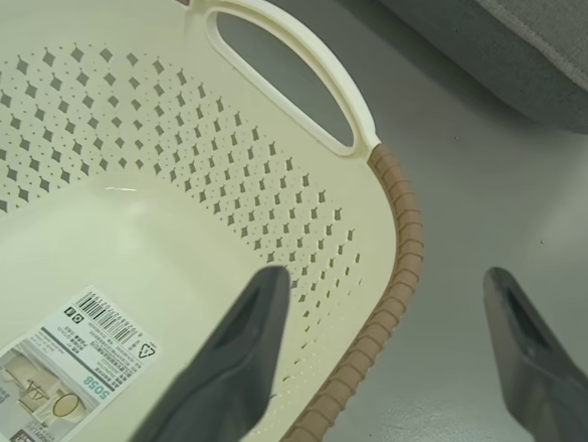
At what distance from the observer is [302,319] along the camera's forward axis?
0.29 m

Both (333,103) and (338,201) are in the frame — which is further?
(333,103)

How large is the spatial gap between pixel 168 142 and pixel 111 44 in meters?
0.06

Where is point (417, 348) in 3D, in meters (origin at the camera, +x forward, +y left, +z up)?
(0.334, -0.088, -0.090)

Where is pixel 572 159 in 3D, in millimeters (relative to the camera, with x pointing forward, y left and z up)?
(468, -285, 66)

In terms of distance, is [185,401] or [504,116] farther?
[504,116]

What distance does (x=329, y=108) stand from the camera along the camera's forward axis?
431 mm

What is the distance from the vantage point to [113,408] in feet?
0.91

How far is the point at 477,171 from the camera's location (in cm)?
43.5

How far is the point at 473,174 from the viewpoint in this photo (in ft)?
1.42

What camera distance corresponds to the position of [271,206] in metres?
0.30

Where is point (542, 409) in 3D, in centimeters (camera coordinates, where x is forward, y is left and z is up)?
(8.0, -4.5, -3.4)

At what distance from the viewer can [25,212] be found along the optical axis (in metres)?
0.32

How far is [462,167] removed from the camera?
43.4cm

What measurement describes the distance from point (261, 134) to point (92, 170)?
12.3cm

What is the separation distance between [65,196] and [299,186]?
15.1cm

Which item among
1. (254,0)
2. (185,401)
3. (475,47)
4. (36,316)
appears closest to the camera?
(185,401)

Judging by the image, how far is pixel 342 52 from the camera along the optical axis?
1.563 feet

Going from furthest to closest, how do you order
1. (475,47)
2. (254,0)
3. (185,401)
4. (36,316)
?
(475,47) > (36,316) > (254,0) > (185,401)

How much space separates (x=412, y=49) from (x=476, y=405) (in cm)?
35.3

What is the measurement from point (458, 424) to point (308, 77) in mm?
313

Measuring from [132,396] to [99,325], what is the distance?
0.151ft

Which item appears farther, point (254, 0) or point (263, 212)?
point (263, 212)
